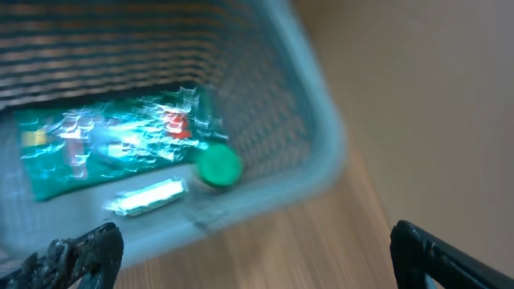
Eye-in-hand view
Q1. Operator check: the green round cap located at (218, 163) left or right of TCP?
A1. left

Q2. how much further forward from the gripper tips to the green round cap located at (218, 163)
In cm, please.
A2. 27.8 cm

Q3. The green packet located at (99, 143), relative to the gripper: left side or right side?
A3. left

Q4. How far ahead along the tool axis is the green packet located at (99, 143) from the TCP in cm?
A4. 30.0 cm

